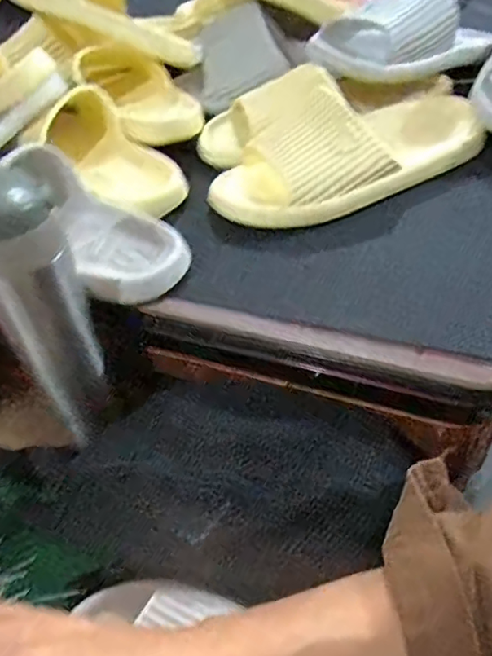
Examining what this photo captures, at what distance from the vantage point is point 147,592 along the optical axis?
0.354 m

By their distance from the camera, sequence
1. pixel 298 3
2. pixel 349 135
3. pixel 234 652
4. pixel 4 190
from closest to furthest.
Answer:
pixel 234 652
pixel 4 190
pixel 349 135
pixel 298 3

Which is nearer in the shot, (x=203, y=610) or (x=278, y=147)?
(x=203, y=610)

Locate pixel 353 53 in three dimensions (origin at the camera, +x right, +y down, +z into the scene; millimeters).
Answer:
(108, -271, 567)

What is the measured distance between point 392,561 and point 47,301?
0.926 feet

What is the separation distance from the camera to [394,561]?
0.282 metres

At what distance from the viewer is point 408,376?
0.374m

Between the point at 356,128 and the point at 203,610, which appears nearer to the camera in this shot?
the point at 203,610

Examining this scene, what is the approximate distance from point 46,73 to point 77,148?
0.133m

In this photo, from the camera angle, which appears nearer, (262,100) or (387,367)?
(387,367)

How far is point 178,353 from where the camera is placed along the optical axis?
461 millimetres

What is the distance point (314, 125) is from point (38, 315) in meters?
0.274

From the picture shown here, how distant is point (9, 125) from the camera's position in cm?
55.2

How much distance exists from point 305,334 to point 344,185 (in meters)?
0.147

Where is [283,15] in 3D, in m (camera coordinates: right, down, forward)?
(0.044, -0.357, 0.662)

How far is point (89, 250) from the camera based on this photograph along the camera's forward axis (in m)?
0.482

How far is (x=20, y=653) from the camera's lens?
0.246 m

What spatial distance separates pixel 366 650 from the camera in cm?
26.0

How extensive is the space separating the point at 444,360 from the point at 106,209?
1.010ft

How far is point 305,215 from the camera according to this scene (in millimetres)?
472

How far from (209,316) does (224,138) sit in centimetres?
22.8

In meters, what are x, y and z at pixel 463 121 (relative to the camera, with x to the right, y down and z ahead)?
(0.208, -0.196, 0.535)

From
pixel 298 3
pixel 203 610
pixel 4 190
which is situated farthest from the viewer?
pixel 298 3
